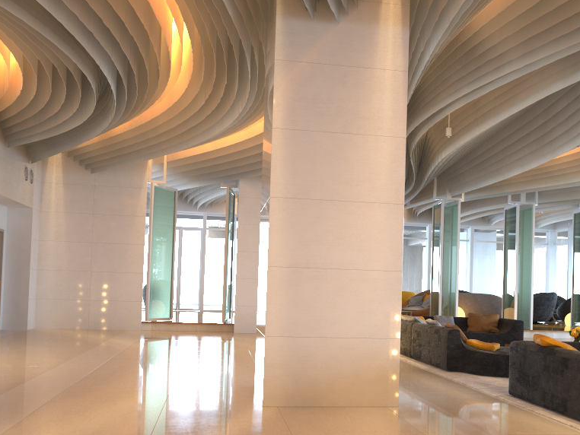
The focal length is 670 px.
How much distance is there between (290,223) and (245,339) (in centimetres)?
789

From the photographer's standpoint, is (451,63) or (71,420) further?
(451,63)

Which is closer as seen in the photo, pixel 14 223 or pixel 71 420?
pixel 71 420

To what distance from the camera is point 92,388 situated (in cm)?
674

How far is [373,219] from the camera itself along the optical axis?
20.3ft

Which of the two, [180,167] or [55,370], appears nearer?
[55,370]

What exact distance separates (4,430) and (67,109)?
23.1 feet

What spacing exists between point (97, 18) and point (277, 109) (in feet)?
7.98

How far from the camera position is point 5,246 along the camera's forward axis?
14.8 m

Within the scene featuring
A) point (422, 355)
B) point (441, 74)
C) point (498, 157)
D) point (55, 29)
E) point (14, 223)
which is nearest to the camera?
point (55, 29)

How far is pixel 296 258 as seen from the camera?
6.09 meters

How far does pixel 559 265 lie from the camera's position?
23981mm

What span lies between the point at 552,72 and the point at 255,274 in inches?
361

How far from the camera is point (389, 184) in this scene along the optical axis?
625 cm

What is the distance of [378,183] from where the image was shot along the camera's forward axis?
20.5 ft

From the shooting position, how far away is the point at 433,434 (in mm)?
4882

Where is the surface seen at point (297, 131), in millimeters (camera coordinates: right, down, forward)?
(77, -779, 6205)

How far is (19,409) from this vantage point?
558 centimetres

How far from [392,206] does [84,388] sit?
3546 millimetres

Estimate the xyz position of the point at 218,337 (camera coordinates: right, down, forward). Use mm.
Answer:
(-1489, 2488, 13992)

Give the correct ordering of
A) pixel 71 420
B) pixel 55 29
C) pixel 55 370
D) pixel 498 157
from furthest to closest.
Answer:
1. pixel 498 157
2. pixel 55 370
3. pixel 55 29
4. pixel 71 420

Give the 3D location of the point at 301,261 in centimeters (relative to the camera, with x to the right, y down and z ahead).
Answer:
(11, 40, 609)

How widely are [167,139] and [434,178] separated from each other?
23.4 ft
